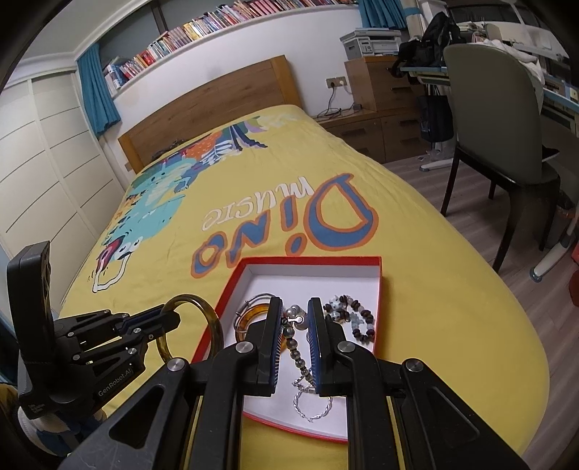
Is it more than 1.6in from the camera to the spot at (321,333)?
Yes.
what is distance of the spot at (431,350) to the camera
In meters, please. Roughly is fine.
0.18
